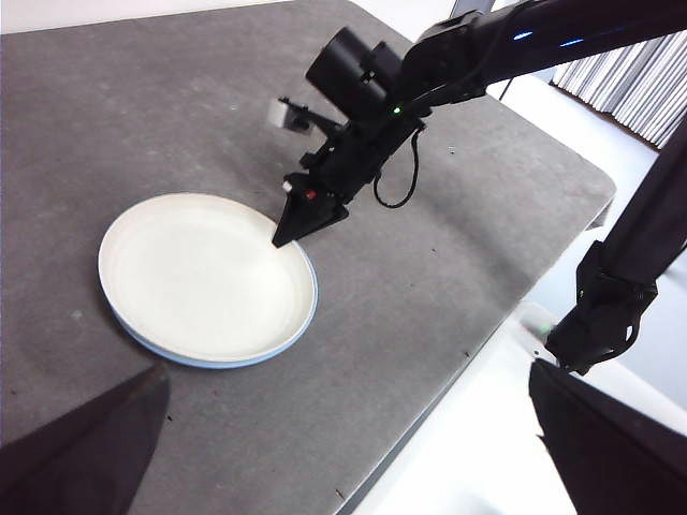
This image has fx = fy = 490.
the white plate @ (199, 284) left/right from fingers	0.158 m to the left
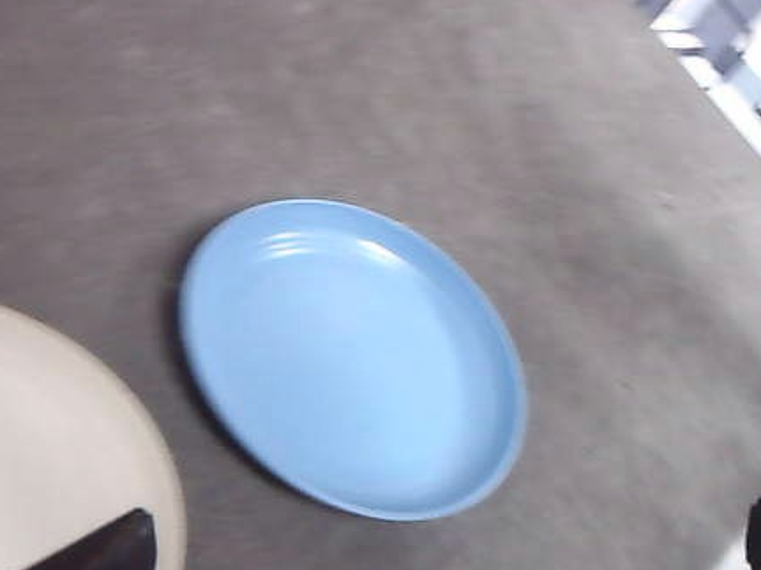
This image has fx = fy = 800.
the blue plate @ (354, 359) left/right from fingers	0.058 m to the left
